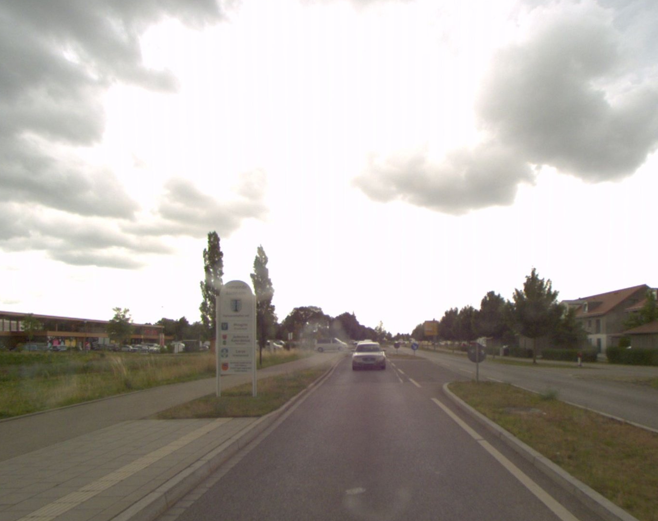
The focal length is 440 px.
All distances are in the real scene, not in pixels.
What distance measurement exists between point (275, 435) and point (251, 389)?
19.7 feet

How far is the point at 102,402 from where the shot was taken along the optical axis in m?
11.8

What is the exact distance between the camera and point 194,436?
6948 mm

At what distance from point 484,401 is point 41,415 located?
10105 mm

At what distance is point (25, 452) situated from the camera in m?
6.50

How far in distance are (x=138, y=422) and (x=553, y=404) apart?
8.75m

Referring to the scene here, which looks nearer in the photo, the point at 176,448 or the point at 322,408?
the point at 176,448

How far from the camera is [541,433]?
6290 mm

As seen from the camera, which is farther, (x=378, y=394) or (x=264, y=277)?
(x=264, y=277)

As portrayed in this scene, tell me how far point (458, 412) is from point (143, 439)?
607 centimetres

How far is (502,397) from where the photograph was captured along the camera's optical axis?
1035 centimetres

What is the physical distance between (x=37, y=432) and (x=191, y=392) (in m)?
5.61

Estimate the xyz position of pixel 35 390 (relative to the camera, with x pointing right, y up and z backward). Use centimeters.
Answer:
(-1117, -502, -1707)

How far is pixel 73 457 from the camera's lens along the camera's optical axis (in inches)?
233

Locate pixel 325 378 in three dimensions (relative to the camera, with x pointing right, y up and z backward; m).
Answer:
(-0.10, -5.04, -18.13)

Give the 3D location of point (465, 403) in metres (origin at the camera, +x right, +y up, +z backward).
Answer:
(3.17, -3.26, -9.41)

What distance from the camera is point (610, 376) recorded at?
60.6 ft

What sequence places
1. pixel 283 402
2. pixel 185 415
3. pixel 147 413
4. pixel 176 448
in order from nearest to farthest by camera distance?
1. pixel 176 448
2. pixel 185 415
3. pixel 147 413
4. pixel 283 402

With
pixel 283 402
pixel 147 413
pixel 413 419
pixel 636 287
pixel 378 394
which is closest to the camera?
pixel 413 419

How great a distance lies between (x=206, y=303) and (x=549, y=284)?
46.9 meters

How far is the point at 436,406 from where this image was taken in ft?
31.7

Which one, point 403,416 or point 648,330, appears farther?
point 648,330

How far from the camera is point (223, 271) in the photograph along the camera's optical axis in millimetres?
65251
